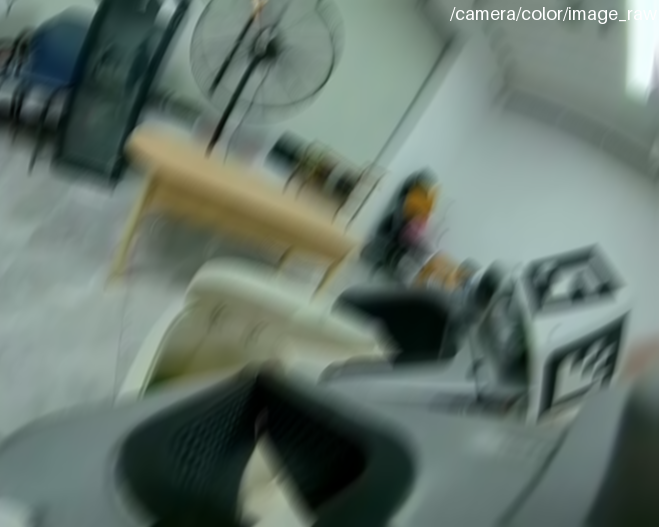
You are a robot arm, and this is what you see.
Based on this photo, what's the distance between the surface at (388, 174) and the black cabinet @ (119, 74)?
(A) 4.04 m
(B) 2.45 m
B
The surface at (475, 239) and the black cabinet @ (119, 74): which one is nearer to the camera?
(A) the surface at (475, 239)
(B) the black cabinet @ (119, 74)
B
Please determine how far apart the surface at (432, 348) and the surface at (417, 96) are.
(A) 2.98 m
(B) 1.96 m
A
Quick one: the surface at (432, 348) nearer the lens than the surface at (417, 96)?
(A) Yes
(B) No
A
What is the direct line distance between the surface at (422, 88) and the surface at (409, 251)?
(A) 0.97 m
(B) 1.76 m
B
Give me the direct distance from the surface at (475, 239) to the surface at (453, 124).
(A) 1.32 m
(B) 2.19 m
A
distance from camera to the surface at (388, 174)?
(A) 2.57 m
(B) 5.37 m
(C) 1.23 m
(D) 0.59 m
A
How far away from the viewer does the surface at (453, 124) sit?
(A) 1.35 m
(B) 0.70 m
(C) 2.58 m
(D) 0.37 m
C
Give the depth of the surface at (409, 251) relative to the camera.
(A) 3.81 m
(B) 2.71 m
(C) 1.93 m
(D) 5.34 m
B
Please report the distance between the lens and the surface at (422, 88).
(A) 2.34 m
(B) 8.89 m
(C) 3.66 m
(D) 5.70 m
A
